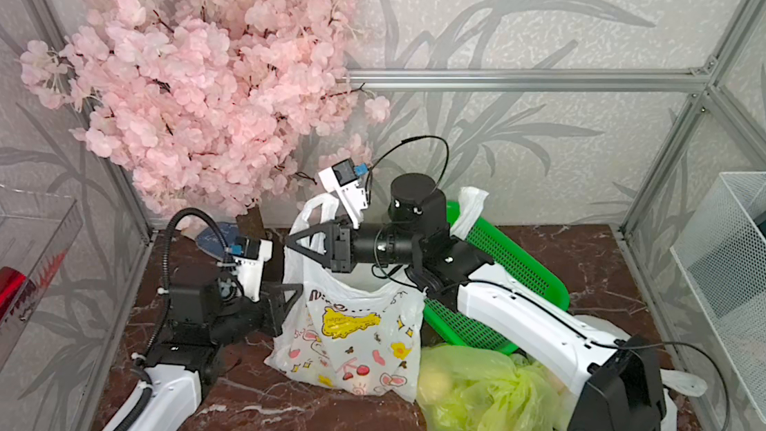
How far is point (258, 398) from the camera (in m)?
0.954
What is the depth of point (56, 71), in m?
0.695
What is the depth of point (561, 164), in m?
1.149
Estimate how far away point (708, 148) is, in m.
1.004
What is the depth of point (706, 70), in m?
0.948
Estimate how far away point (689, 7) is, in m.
0.885
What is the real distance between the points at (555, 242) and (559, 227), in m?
0.055
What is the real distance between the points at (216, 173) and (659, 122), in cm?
90.0
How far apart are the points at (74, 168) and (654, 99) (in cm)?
115.3
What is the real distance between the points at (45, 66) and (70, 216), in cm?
20.8
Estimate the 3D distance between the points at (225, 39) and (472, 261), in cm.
42.2
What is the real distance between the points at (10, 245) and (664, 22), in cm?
115.3
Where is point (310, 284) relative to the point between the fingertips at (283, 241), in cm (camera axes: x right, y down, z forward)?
3.4, 6.2, 4.1
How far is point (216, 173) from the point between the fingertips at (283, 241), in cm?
19.7
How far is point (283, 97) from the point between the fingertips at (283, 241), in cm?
21.2
